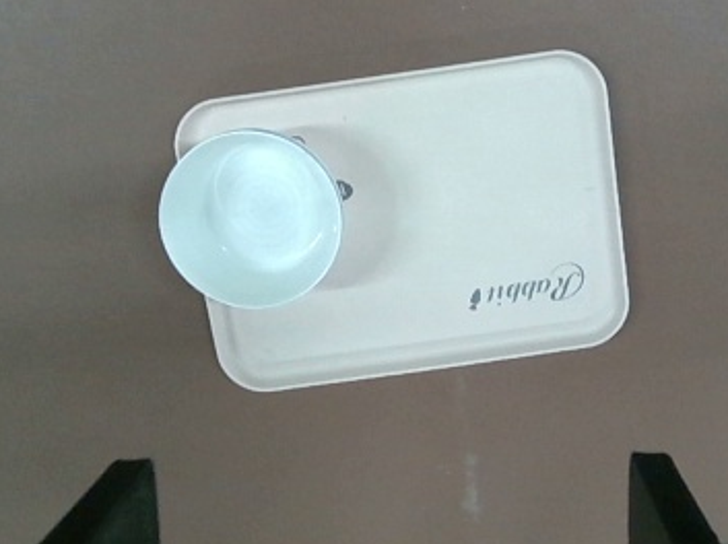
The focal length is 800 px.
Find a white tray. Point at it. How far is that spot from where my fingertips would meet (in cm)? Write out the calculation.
Where the fingertips would meet: pixel (397, 471), depth ≈ 16.4 cm
White tray: pixel (485, 248), depth ≈ 58.7 cm
Forward = object depth - fingertip depth = 58.7 - 16.4 = 42.3 cm
Right of the fingertips ≈ 3.8 cm
Down from the fingertips ≈ -0.5 cm
Straight-line distance = √(forward² + right² + down²) = √(42.3² + 3.8² + (-0.5)²) = 42.5 cm
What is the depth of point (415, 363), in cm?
60.1
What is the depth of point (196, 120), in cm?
56.6
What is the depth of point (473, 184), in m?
0.579
